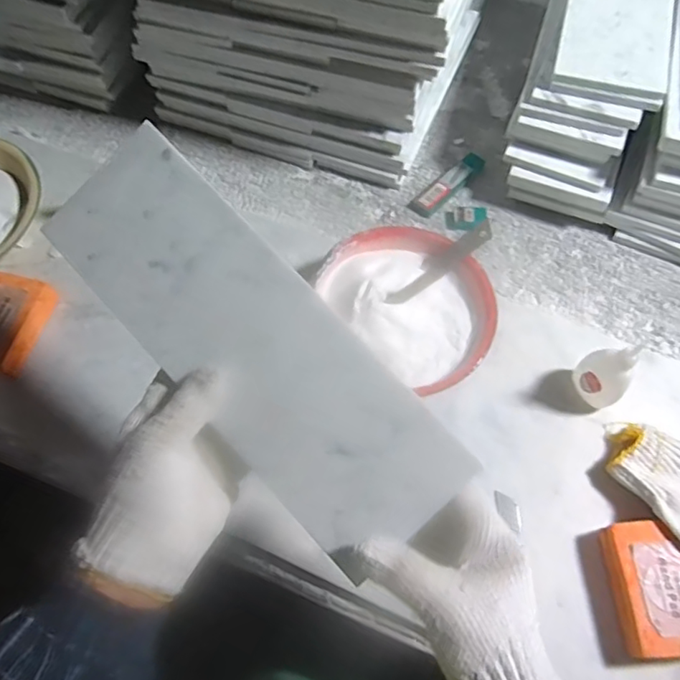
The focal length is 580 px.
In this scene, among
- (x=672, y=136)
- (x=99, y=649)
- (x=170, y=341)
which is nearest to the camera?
(x=99, y=649)

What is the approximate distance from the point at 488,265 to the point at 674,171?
0.626 ft

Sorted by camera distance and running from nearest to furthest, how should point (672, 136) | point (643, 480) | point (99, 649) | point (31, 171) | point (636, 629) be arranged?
point (99, 649), point (636, 629), point (643, 480), point (672, 136), point (31, 171)

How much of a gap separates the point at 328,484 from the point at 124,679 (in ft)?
0.50

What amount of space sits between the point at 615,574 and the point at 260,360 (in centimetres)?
31.9

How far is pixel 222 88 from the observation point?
2.057 feet

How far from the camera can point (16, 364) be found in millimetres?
534

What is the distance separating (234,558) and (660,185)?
52.3cm

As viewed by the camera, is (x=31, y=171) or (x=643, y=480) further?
(x=31, y=171)

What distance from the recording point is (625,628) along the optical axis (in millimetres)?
423

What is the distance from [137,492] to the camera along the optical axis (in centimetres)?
31.6

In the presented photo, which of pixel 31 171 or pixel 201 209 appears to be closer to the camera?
pixel 201 209

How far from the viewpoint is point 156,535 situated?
0.32 metres

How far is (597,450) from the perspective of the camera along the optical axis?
1.643 ft

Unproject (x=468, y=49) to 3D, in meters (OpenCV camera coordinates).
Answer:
(0.164, -0.372, 0.739)

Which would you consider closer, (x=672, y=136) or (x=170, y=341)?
(x=170, y=341)

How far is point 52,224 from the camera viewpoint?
0.38 m

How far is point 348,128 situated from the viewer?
0.61 m

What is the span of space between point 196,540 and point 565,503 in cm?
31.3

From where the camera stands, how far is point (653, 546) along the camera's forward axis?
17.26 inches

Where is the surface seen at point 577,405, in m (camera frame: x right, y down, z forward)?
(0.214, 0.059, 0.519)

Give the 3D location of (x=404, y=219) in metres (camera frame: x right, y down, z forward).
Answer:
(0.070, -0.132, 0.629)

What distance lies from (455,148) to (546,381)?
29.8 cm
